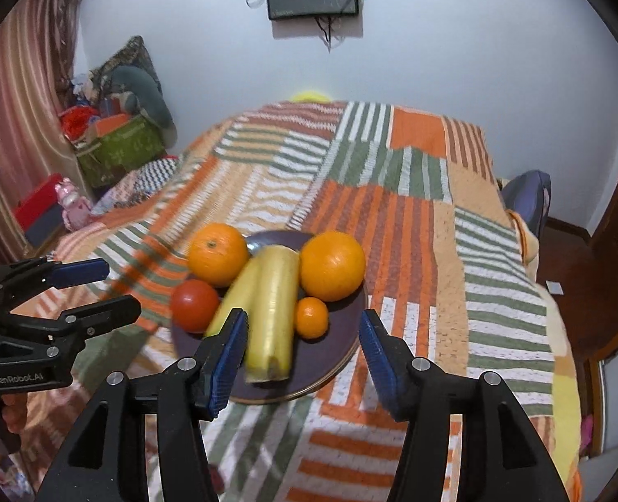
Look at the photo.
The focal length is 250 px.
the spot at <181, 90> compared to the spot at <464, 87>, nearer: spot at <464, 87>
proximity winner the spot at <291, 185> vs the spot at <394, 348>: spot at <394, 348>
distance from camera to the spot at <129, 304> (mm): 123
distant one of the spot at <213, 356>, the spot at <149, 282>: spot at <149, 282>
